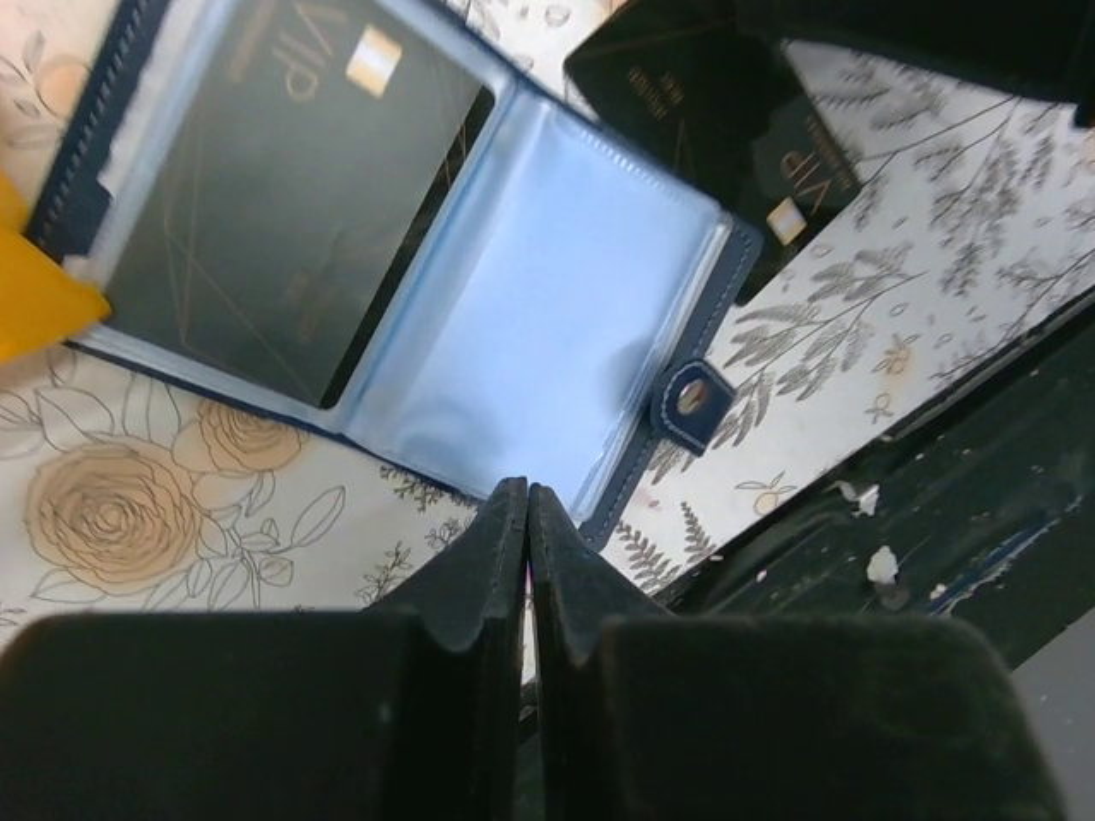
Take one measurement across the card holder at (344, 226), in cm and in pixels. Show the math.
True size ≈ 15.6 cm
Edges: (78, 109), (705, 346)
Size in pixels = √((705 - 78)² + (346 - 109)²) = 670 px
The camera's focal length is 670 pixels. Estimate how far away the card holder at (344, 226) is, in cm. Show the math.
Distance = focal length × true size / size in pixels = 670 × 15.6 / 670 = 15.6 cm
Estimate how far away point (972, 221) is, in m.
0.21
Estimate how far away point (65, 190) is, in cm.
13.0
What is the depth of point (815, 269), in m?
0.20
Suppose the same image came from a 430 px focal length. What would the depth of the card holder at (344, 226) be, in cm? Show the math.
Distance = focal length × true size / size in pixels = 430 × 15.6 / 670 = 10.0 cm
